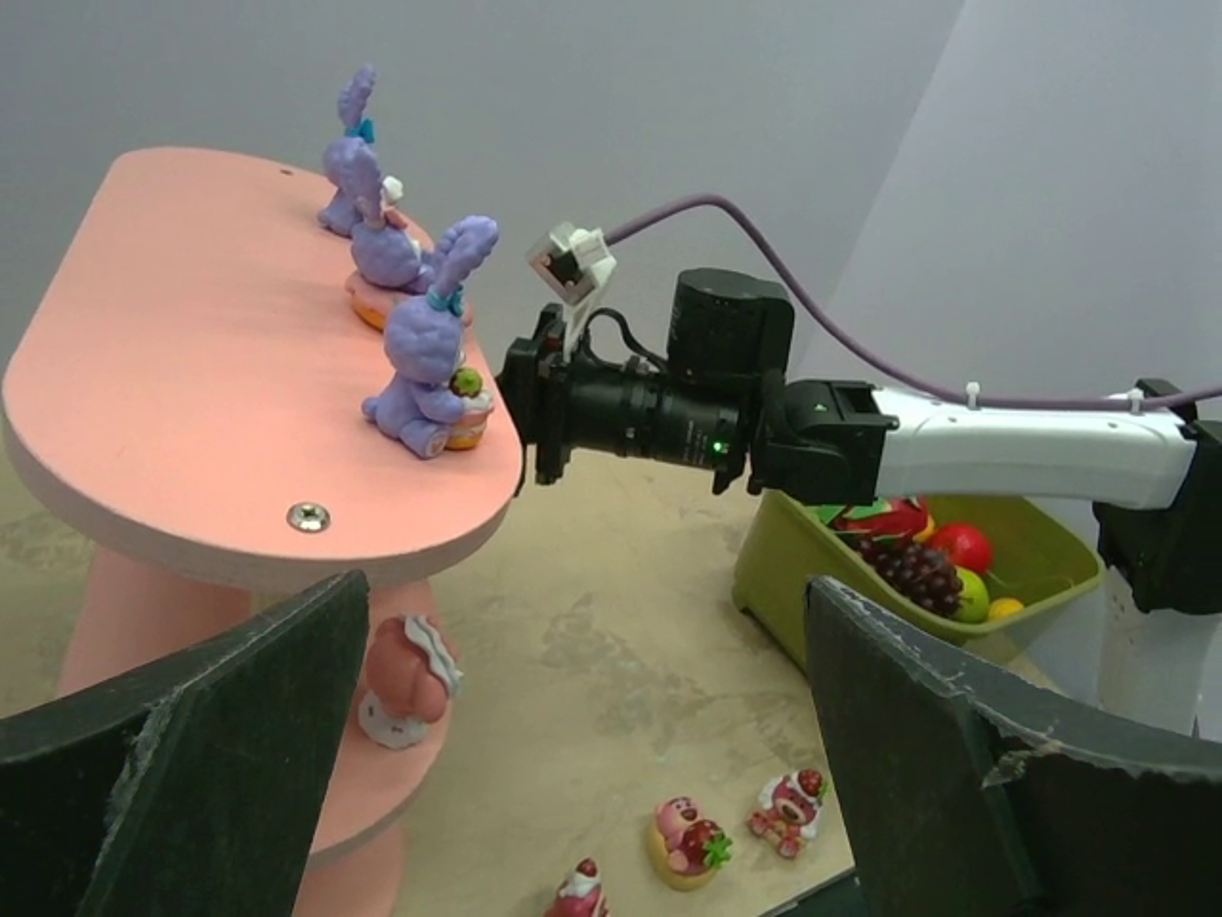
In the robot's view, is the white-and-red toy @ (791, 801) narrower than 2 cm?
=> no
To reach the pink toy @ (413, 677), which is stationary, would the white-and-red toy @ (791, 801) move closer to the camera or farther from the camera?
=> closer
Which horizontal direction does the pink toy @ (413, 677) take toward the white-and-red toy @ (791, 801) in this image, right or left?
=> right
On the screen, to get to the purple bunny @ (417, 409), which vertical direction does the pink toy @ (413, 677) need to take?
=> up
Taking the white-and-red toy @ (791, 801) as the reference, is the purple bunny farther or closer from the camera's point of view?
=> closer
